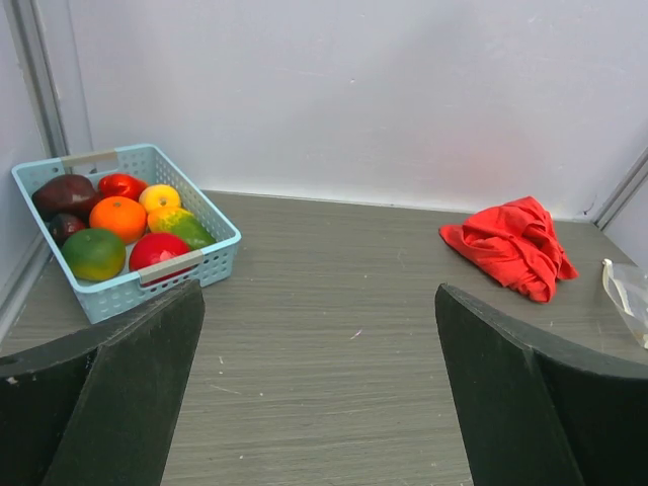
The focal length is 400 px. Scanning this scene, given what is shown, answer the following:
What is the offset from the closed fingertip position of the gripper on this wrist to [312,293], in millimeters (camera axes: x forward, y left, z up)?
(452, 16, -56)

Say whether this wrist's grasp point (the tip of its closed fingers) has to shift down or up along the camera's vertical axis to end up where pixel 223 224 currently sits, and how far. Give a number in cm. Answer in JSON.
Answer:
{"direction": "up", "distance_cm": 4.7}

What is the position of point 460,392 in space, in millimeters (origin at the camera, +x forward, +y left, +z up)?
(122, -42, -46)

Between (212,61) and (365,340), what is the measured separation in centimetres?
49.4

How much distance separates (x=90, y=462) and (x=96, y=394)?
0.044 ft

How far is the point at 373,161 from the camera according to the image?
79.4 cm

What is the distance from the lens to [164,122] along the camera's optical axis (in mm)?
682

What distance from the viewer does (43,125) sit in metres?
0.629

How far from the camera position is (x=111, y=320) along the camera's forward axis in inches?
4.05

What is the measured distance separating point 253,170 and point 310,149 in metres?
0.117

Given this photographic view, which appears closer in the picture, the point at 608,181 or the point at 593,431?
the point at 593,431

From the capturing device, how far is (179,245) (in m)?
0.532

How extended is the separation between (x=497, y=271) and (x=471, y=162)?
25.9 centimetres

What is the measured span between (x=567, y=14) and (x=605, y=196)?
0.482 m

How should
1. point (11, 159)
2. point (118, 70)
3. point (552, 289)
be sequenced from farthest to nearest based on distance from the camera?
point (552, 289)
point (118, 70)
point (11, 159)

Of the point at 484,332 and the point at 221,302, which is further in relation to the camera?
the point at 221,302

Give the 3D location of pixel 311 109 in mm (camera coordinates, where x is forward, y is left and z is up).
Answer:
(706, 23, 241)

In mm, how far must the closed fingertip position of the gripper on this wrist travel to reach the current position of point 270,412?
348

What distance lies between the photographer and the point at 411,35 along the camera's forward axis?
2.128 ft

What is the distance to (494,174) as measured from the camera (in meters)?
0.859

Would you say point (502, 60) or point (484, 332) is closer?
point (484, 332)

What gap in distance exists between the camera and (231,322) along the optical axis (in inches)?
20.86

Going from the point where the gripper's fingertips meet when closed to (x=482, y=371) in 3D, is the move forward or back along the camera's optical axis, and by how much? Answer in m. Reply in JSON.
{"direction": "back", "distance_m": 0.044}

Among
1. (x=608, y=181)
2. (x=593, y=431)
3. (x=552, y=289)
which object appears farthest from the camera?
(x=608, y=181)

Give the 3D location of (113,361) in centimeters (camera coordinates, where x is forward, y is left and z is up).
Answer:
(8.5, 4.6, -2.5)

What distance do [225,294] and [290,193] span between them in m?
0.310

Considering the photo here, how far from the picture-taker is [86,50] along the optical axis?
1.950 feet
